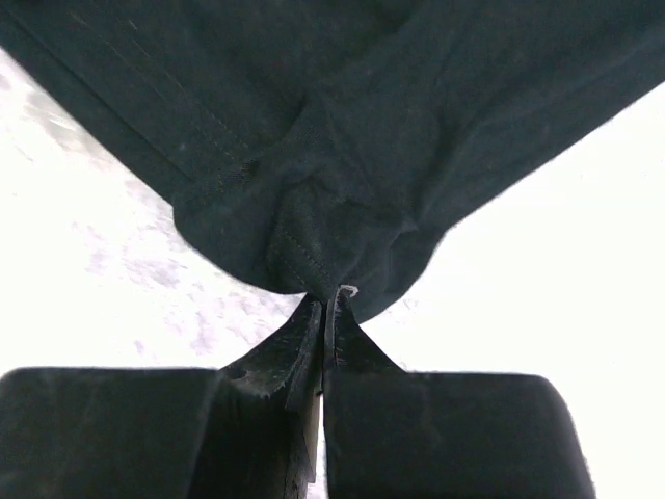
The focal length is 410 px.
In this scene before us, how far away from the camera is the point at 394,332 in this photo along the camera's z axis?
8.94 inches

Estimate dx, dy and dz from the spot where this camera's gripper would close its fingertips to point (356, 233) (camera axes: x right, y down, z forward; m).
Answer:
(0.013, -0.025, 0.044)

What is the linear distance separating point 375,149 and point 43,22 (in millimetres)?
131

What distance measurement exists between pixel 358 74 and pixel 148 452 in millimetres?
165

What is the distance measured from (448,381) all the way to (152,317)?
19.2 cm

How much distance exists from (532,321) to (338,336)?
187 millimetres

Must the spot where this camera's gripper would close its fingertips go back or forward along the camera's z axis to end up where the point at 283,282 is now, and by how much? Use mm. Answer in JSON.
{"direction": "forward", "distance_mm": 44}

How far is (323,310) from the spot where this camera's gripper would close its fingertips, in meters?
0.028

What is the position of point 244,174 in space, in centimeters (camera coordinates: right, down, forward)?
(-4.1, -3.1, 17.3)

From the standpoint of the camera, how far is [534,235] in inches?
8.58

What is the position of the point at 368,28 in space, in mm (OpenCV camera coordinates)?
(11, -88, 164)

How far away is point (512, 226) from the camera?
0.213 metres

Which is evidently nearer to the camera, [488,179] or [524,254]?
[488,179]

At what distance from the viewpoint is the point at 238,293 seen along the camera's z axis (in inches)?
7.83

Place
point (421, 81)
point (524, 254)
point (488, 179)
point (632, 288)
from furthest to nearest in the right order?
point (632, 288), point (524, 254), point (488, 179), point (421, 81)

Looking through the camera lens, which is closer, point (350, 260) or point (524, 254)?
point (350, 260)

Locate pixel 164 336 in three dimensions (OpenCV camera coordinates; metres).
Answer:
(-0.087, 0.044, 0.201)

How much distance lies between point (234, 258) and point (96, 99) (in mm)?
82

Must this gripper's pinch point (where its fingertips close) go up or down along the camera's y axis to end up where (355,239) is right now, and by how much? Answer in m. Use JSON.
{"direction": "up", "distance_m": 0.022}

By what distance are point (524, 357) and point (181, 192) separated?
22.1 centimetres

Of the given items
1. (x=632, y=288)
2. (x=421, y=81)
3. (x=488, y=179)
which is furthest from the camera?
(x=632, y=288)

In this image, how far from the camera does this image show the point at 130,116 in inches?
6.18

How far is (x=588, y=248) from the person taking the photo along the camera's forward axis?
0.752 feet

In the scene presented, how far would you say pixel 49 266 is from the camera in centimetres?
17.6

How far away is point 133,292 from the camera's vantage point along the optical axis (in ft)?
0.618

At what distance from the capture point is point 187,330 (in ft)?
0.663

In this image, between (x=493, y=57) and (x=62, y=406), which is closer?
(x=62, y=406)
